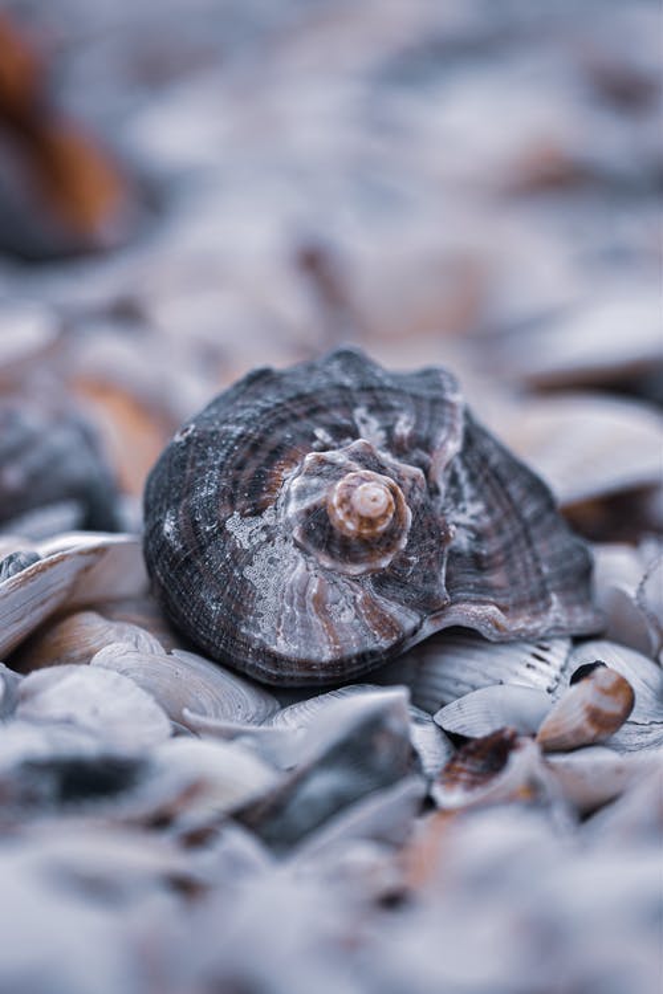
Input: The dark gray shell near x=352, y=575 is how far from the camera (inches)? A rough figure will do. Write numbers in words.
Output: eight inches
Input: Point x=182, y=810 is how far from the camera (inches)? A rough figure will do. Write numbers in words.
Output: seven inches
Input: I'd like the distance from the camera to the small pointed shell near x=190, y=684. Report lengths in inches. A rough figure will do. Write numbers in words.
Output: eight inches
